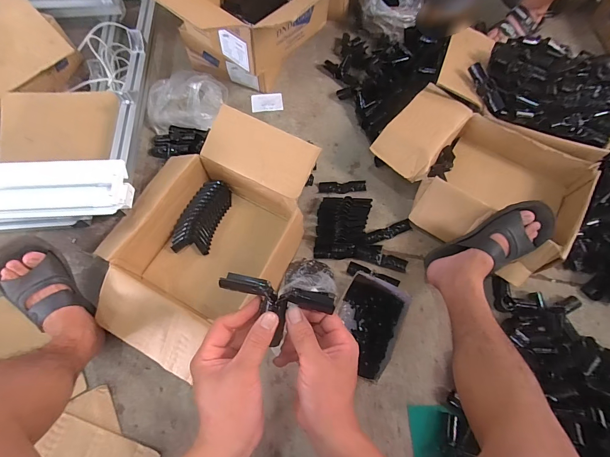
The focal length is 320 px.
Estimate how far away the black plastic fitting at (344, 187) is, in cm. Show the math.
Edge pixels: (317, 188), (366, 186)
Actual size ≈ 13.2 cm
Size in the image = sqrt((366 - 317)^2 + (188 - 186)^2) = 49 px
Distance = focal length * actual size / size in the image = 320 * 13.2 / 49 = 86.2 cm
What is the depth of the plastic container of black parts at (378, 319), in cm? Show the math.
Edge pixels: (393, 285), (360, 377)
Actual size ≈ 21.2 cm
Size in the image = sqrt((393 - 360)^2 + (377 - 285)^2) = 98 px
Distance = focal length * actual size / size in the image = 320 * 21.2 / 98 = 69.2 cm
